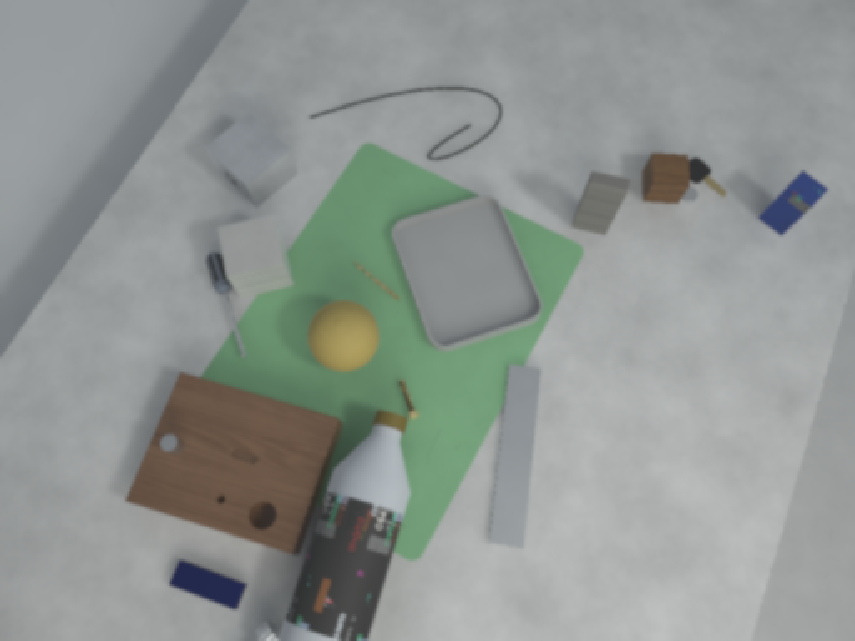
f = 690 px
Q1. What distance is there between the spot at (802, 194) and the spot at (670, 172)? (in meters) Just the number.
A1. 0.12

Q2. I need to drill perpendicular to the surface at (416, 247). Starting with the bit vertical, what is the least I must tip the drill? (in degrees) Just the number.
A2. 0

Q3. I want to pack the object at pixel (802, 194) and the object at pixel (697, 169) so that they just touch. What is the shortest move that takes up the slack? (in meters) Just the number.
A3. 0.04

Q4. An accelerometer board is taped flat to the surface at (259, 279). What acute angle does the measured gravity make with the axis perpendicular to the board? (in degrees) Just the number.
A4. 90

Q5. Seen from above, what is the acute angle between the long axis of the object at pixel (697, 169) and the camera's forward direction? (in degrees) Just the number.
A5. 39

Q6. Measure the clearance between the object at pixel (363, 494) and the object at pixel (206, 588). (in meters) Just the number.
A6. 0.05

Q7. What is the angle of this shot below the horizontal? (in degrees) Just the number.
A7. 70

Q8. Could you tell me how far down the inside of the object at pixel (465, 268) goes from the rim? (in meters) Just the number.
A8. 0.01

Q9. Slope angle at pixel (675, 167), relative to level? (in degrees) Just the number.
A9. 0

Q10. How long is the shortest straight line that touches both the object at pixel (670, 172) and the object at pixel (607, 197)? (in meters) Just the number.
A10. 0.05

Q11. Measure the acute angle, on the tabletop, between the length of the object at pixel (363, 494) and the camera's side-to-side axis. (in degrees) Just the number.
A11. 74

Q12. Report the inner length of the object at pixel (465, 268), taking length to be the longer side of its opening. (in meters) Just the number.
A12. 0.14

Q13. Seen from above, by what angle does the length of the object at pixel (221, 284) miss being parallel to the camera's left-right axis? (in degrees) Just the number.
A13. 69

